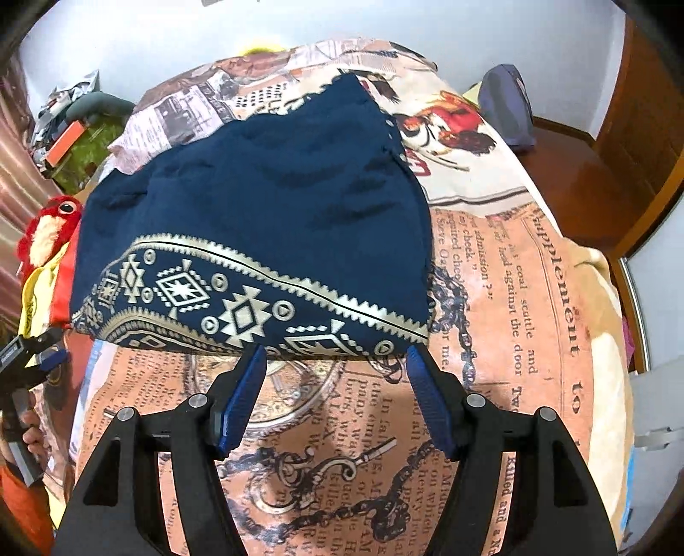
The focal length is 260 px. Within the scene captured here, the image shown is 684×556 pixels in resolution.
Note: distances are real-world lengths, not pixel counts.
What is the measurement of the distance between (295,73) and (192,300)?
511 millimetres

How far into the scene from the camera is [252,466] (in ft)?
0.408

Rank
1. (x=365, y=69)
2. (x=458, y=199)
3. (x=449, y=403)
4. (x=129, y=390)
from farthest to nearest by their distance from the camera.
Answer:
(x=365, y=69) → (x=458, y=199) → (x=129, y=390) → (x=449, y=403)

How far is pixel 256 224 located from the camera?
177mm

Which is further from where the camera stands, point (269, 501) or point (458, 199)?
point (458, 199)

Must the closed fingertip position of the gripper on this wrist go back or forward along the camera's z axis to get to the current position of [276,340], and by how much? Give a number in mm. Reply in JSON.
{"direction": "forward", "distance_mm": 30}

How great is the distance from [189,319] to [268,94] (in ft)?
1.546

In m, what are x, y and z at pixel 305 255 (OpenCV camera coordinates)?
(-0.018, -0.018, 0.172)

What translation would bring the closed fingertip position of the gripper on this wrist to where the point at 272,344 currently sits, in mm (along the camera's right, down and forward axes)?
(-40, 2, 30)

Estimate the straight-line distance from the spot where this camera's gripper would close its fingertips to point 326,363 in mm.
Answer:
42

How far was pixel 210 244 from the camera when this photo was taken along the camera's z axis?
16.6 cm

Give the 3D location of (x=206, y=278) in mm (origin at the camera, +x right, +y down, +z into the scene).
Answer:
(-85, -3, 162)

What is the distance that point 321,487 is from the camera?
0.118 m

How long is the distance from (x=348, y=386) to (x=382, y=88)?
433mm

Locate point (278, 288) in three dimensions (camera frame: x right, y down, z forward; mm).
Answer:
(-34, 4, 160)

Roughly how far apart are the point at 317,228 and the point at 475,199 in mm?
175

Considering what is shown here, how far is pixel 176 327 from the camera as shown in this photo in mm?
164

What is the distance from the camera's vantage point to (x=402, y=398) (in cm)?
15.7

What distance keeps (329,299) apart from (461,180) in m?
0.216

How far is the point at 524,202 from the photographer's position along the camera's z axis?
217 millimetres

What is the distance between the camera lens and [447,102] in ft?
1.083

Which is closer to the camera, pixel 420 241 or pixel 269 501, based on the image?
pixel 269 501

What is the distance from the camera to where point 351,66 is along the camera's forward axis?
0.350m

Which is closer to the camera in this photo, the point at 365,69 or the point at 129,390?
the point at 129,390

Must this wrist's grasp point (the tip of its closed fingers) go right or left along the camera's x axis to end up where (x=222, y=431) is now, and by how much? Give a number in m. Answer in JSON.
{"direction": "left", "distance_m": 0.034}

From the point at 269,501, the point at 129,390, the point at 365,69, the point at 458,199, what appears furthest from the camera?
the point at 365,69

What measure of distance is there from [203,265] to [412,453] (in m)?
0.184
